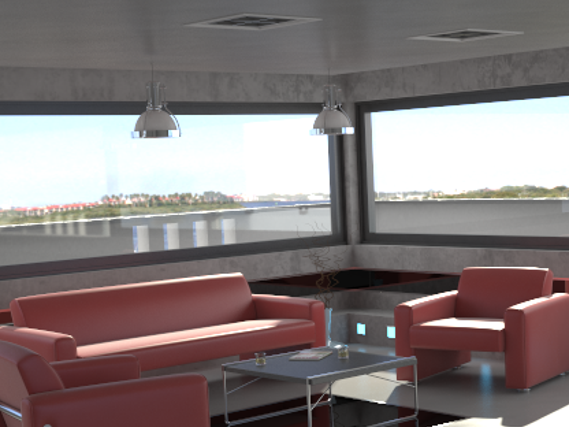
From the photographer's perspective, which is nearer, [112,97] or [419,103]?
[112,97]

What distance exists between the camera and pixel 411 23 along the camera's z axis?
24.1ft

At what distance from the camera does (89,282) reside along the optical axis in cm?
1081

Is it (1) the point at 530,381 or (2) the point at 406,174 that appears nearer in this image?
(1) the point at 530,381

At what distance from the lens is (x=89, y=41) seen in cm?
773

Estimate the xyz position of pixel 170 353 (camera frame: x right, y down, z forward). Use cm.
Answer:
(-87, 108, 930)

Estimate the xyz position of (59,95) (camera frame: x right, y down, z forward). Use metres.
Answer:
(-1.92, -1.01, 10.64)

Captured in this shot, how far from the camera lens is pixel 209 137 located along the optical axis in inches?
466

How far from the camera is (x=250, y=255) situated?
39.3ft

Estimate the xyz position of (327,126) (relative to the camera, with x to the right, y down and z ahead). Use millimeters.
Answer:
(370, -734, 10381)

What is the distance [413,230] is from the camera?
1238 cm

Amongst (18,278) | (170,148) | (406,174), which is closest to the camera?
(18,278)

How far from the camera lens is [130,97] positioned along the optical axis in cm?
1109

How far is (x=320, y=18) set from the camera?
6923 mm

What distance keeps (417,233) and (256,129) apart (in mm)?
1940

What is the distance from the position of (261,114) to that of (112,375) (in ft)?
16.5

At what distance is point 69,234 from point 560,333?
4.36m

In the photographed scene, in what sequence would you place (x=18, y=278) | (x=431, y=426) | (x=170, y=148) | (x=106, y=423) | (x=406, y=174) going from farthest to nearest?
(x=406, y=174) → (x=170, y=148) → (x=18, y=278) → (x=431, y=426) → (x=106, y=423)

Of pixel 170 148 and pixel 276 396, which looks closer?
pixel 276 396

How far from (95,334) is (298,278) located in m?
3.05

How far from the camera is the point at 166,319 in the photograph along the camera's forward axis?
10.3m

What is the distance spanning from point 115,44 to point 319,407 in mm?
3101

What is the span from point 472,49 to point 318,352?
8.44ft
